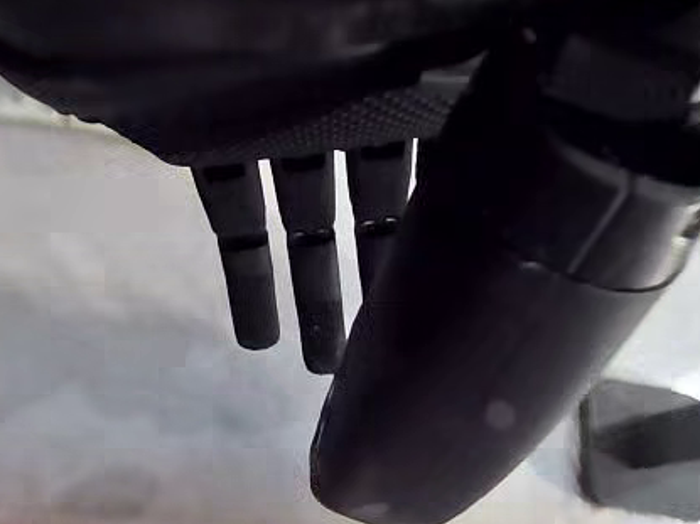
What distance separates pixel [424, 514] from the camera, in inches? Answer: 2.9
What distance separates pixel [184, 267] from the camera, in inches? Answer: 9.5
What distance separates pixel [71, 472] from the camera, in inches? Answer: 7.5
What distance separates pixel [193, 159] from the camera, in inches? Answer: 3.3
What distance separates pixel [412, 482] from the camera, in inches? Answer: 2.8
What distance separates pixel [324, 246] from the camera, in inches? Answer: 5.5
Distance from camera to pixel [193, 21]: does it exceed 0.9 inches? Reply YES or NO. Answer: YES
